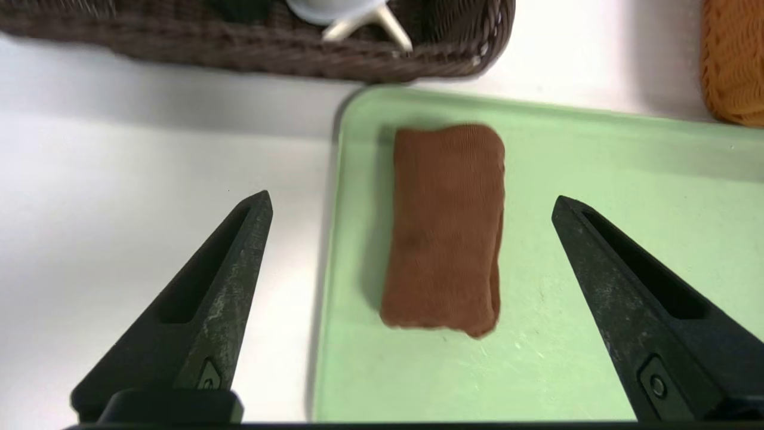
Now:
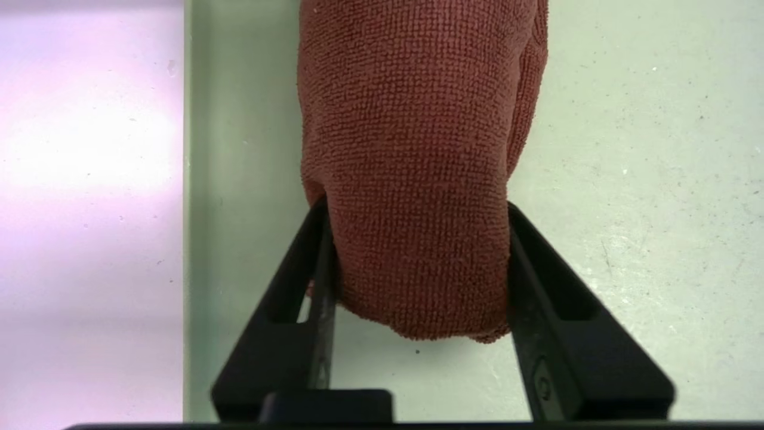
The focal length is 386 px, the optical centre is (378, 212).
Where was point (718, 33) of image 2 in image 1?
[590, 188]
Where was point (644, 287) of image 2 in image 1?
[558, 309]
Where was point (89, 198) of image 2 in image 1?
hidden
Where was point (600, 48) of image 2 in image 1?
[539, 189]
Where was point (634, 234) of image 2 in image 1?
[554, 281]
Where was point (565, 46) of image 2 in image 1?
[523, 186]
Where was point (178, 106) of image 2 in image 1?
[319, 195]
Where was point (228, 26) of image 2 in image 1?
[353, 156]
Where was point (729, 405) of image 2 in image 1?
[597, 370]
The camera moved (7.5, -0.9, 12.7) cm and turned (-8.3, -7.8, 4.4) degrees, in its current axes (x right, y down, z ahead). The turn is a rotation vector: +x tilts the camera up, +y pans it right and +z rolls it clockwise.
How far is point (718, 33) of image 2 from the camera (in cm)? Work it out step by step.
In image 1: (590, 188)
Lens distortion: small
With the camera's turn undone = (590, 188) rotated by (8.3, 7.8, -4.4) degrees = (666, 106)
Parallax in y = 106 - 33 = 73 px
Pixels from centre = 106 - 212 = -106 px
Depth = (focal length · move down - pixels from centre · move ahead) / parallax = (386 · (-0.9) - (-106) · 12.7) / 73 = (-347.4 - (-1346.2)) / 73 = 998.8 / 73 = 13.7 cm
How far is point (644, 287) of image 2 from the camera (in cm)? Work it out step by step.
In image 1: (558, 309)
Lens distortion: small
With the camera's turn undone = (558, 309) rotated by (8.3, 7.8, -4.4) degrees = (627, 240)
Parallax in y = 240 - 287 = -47 px
Pixels from centre = 240 - 212 = 28 px
Depth = (focal length · move down - pixels from centre · move ahead) / parallax = (386 · (-0.9) - 28 · 12.7) / (-47) = (-347.4 - 355.6) / (-47) = -703 / (-47) = 15.0 cm
